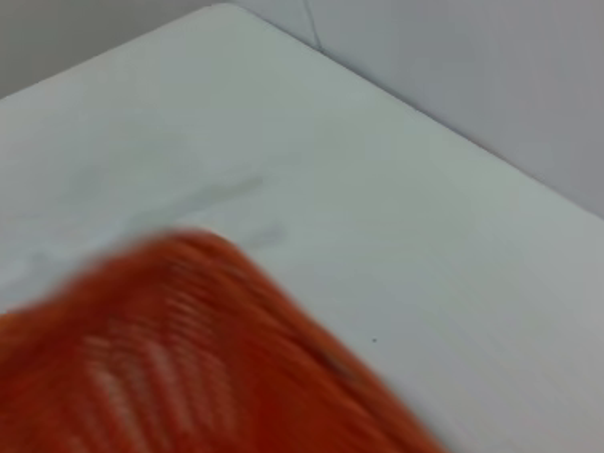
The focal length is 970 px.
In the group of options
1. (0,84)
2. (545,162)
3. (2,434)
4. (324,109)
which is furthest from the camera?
(0,84)

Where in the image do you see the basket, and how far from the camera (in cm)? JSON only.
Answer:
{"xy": [153, 428], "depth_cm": 44.4}

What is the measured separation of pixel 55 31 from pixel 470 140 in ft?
2.777

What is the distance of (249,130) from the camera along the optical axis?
707 millimetres

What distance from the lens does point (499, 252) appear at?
51.4 cm

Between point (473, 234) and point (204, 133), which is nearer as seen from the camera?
point (473, 234)

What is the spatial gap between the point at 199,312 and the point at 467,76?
0.718ft

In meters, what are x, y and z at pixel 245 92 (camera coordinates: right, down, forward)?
(-0.044, -0.106, 0.759)

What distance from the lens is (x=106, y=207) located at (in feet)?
2.228

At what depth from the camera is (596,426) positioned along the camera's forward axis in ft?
1.343

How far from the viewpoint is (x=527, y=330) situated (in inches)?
18.22

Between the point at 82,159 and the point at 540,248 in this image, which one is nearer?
the point at 540,248

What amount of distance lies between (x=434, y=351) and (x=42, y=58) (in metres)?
0.971

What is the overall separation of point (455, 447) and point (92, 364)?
165 mm

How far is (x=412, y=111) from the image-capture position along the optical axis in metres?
0.652

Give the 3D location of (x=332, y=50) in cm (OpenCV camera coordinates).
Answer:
(2.3, -13.6, 73.9)

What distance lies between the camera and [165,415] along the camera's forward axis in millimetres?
445

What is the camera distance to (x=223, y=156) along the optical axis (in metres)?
0.688
